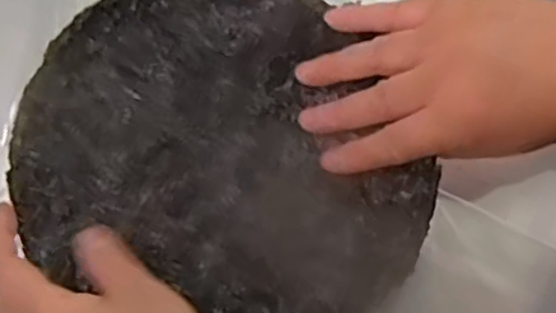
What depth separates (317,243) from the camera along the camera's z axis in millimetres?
359

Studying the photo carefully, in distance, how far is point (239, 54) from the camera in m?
0.396

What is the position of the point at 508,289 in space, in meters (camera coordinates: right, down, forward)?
(0.133, 0.077, 0.424)

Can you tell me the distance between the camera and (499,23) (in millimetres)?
338

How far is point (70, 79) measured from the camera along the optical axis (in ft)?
1.292

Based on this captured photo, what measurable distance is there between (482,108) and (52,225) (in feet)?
0.714

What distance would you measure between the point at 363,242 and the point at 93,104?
0.158m

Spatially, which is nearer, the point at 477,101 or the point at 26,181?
the point at 477,101

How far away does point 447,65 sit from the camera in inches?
13.25

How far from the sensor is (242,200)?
14.79 inches

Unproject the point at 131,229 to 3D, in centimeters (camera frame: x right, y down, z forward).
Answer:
(-7.4, 3.7, 37.9)

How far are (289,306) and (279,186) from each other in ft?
0.201

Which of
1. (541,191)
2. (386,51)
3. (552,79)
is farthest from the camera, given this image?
(541,191)

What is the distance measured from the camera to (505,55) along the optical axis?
0.332 meters

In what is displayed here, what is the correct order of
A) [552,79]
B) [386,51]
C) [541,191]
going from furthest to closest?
[541,191] > [386,51] > [552,79]

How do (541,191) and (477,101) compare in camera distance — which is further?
(541,191)

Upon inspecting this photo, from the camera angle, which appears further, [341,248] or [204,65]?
[204,65]

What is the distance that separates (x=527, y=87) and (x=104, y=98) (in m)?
0.214

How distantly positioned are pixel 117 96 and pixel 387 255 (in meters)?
0.163

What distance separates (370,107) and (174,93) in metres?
0.106

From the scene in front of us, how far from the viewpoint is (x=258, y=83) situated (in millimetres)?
394

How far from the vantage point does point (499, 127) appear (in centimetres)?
33.1

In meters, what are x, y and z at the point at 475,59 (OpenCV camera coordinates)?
(0.090, -0.044, 0.333)
